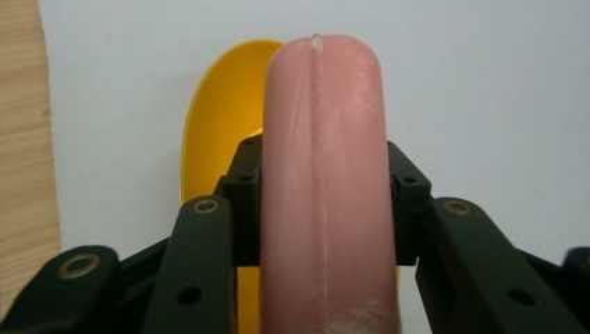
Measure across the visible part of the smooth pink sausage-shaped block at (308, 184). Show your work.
Real span ~ 3.3 cm
Edge pixels: (262, 184), (388, 184)
Span in pixels = 388 - 262 = 126 px
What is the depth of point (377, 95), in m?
0.084
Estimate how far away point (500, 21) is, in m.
0.216
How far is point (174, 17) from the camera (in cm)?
19.4
